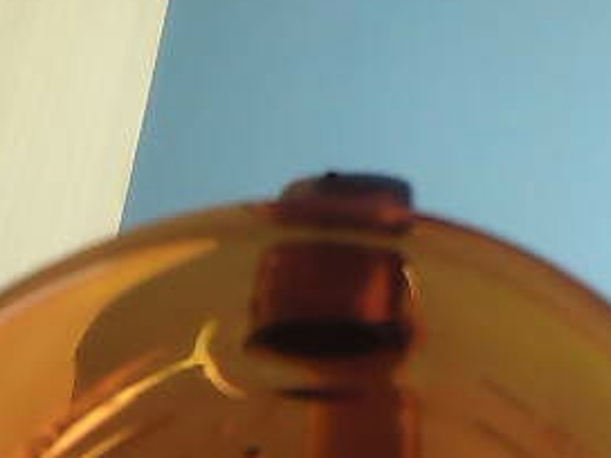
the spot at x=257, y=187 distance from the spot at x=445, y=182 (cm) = 36.4
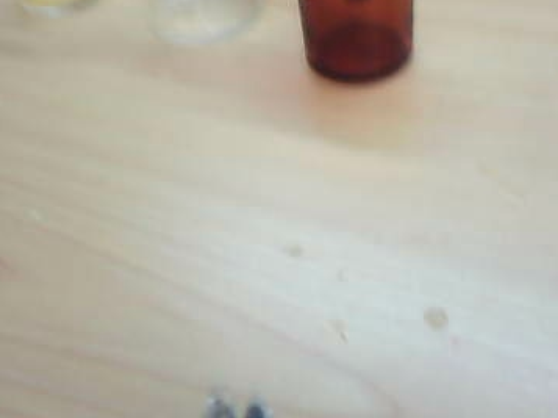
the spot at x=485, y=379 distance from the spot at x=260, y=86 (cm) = 16.4
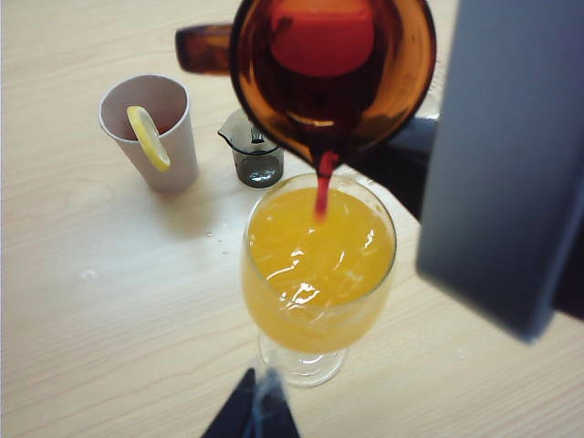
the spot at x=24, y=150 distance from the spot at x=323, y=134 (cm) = 42.2
